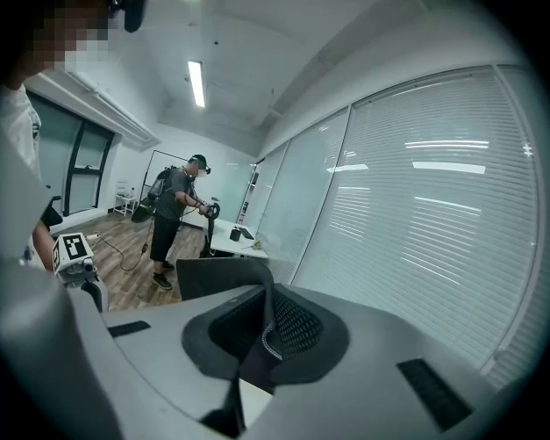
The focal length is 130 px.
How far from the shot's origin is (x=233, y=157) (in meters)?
3.68

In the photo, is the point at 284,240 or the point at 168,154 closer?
the point at 284,240

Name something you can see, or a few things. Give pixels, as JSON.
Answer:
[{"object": "long white ceiling strip light", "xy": [196, 82]}, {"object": "white slatted glass wall", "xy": [449, 163]}]

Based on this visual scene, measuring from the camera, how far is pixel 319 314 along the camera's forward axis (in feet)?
0.23

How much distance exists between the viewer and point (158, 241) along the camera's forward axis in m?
1.30

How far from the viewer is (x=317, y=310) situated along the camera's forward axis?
0.244 ft

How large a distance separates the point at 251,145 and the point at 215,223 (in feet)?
9.96

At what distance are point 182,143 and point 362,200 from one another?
4.28 m

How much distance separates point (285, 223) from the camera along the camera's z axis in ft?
4.54

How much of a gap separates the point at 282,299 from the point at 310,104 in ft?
8.29

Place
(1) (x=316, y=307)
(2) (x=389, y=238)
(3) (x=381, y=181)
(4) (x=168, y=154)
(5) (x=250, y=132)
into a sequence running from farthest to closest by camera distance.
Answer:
(5) (x=250, y=132)
(4) (x=168, y=154)
(3) (x=381, y=181)
(2) (x=389, y=238)
(1) (x=316, y=307)

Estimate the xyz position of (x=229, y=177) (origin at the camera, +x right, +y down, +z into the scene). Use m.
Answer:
(-1.366, -1.266, 3.760)

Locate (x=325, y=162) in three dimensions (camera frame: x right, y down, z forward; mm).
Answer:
(440, -501, 1077)

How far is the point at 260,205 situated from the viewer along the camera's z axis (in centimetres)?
233.5

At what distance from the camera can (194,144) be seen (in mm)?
3076

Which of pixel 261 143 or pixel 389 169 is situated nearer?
pixel 389 169

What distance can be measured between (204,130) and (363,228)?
4.36 meters

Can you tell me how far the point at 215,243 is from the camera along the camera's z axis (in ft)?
4.25
